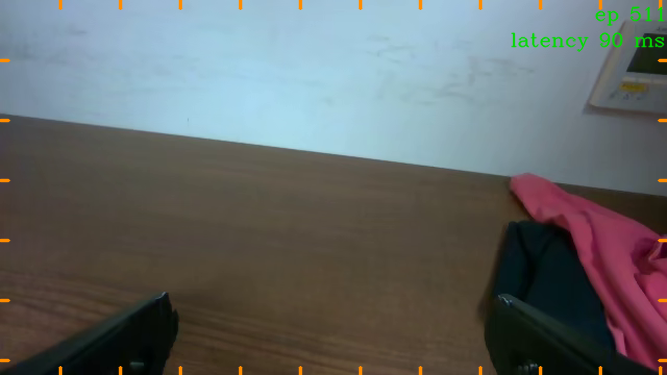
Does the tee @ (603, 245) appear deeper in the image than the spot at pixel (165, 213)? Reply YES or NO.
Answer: NO
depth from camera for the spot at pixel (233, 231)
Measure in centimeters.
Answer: Roughly 41.0 cm.
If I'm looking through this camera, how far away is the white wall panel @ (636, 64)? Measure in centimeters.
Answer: About 51.6 cm.
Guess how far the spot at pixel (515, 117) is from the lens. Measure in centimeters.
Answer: That's 57.8 cm.
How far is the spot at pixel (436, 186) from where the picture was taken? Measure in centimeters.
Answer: 55.8 cm, roughly.
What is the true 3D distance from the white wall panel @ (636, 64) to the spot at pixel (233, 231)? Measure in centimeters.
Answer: ~64.5 cm
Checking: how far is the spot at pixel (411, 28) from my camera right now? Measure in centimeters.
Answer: Somewhere near 53.4 cm.
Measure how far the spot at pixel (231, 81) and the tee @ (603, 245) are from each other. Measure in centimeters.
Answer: That's roughly 58.9 cm.
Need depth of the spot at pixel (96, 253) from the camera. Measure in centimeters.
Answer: I'd estimate 35.8 cm.
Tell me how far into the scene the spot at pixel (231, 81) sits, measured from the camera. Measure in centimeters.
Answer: 60.5 cm, roughly.
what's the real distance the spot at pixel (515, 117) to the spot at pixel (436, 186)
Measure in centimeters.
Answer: Estimated: 18.8 cm.
